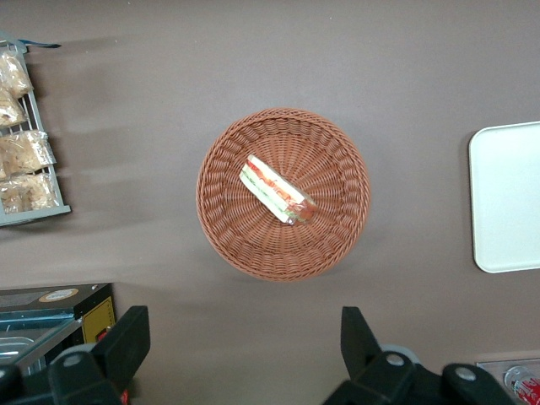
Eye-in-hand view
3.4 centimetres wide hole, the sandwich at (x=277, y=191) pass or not No.
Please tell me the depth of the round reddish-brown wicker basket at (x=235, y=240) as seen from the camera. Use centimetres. Estimated at 59.8 centimetres.
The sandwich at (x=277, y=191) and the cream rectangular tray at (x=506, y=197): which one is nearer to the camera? That's the sandwich.
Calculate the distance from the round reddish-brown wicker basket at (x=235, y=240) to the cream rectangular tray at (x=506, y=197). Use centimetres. I'd say 49.7 centimetres.
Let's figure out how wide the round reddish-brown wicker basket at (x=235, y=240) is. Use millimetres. Around 293 millimetres, I'd say.
